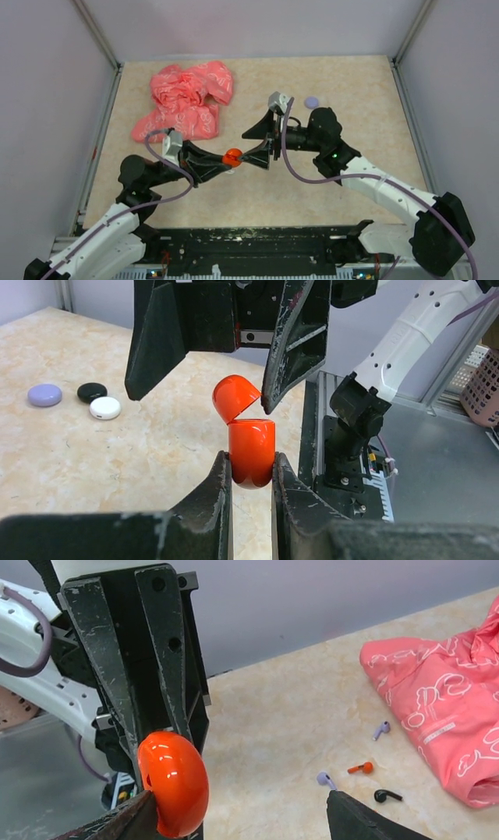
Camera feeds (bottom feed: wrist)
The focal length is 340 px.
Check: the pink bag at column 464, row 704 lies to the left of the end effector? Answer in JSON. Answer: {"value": false}
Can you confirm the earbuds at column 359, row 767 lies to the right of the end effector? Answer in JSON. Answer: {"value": true}
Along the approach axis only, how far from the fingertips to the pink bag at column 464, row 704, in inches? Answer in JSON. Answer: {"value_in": 8.4}
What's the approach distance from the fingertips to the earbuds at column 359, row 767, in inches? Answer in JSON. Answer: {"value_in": 7.7}
